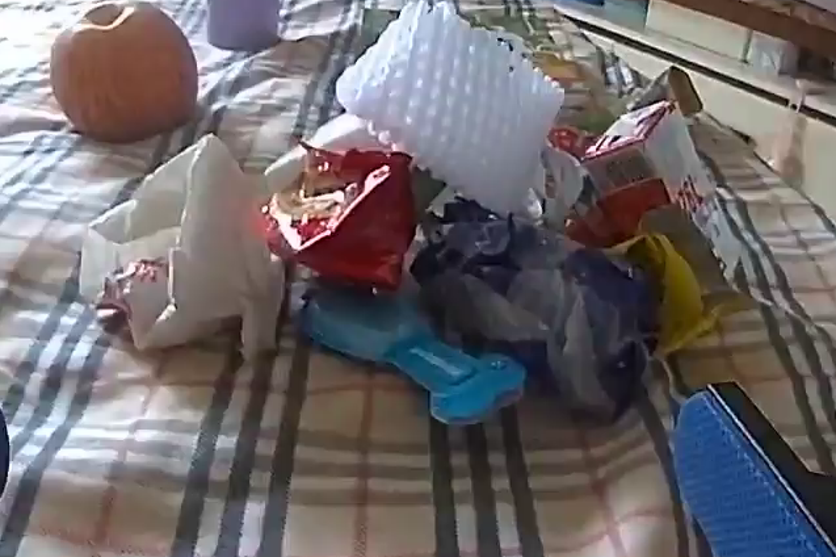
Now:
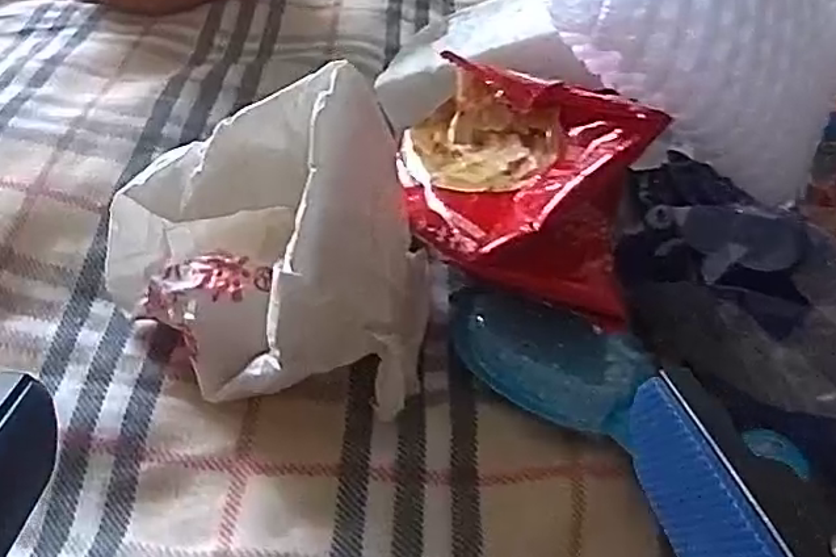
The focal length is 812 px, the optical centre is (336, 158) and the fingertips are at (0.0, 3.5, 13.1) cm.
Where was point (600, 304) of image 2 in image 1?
[384, 281]
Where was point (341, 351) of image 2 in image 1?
[216, 307]
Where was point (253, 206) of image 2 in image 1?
[165, 227]
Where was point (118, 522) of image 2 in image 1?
[78, 412]
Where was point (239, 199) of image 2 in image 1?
[157, 224]
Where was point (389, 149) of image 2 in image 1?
[251, 195]
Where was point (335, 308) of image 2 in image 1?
[210, 278]
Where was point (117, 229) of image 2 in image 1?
[87, 255]
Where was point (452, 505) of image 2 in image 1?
[285, 402]
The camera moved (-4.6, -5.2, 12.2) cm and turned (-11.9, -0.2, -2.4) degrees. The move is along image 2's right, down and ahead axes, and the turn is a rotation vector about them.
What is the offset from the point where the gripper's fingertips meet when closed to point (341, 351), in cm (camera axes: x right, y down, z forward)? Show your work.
In image 1: (216, 307)
Lens distortion: small
With the camera's turn undone = (216, 307) rotated by (11.9, 0.2, 2.4) degrees = (218, 132)
Shift in y = 132 - 351 = -219 px
Pixels from centre = 132 - 158 = -26 px
Depth = (focal length * move down - pixels from centre * move ahead) / shift = (812 * (-5.2) - (-26) * 12.2) / (-219) = (-4222.4 - (-317.2)) / (-219) = -3905.2 / (-219) = 17.8 cm
Right of the camera = (x - centre x) * depth / focal length = (341 - 336) * 17.8 / 812 = 0.1 cm
Down from the camera = (y - centre y) * depth / focal length = (351 - 158) * 17.8 / 812 = 4.2 cm
Offset = (right, down, depth) - fingertips = (0.1, 4.2, 17.8) - (0.0, 3.5, 13.1) = (0.1, 0.7, 4.7) cm
Between the fingers? no
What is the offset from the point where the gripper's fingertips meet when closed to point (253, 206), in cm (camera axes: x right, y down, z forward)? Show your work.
In image 1: (165, 227)
Lens distortion: small
With the camera's turn undone = (165, 227) rotated by (11.9, 0.2, 2.4) degrees = (168, 51)
Shift in y = 51 - 206 = -155 px
Pixels from centre = 51 - 158 = -107 px
Depth = (focal length * move down - pixels from centre * move ahead) / shift = (812 * (-5.2) - (-107) * 12.2) / (-155) = (-4222.4 - (-1305.4)) / (-155) = -2917 / (-155) = 18.8 cm
Right of the camera = (x - centre x) * depth / focal length = (253 - 336) * 18.8 / 812 = -1.9 cm
Down from the camera = (y - centre y) * depth / focal length = (206 - 158) * 18.8 / 812 = 1.1 cm
Offset = (right, down, depth) - fingertips = (-1.9, 1.1, 18.8) - (0.0, 3.5, 13.1) = (-1.9, -2.4, 5.7) cm
Between the fingers? no
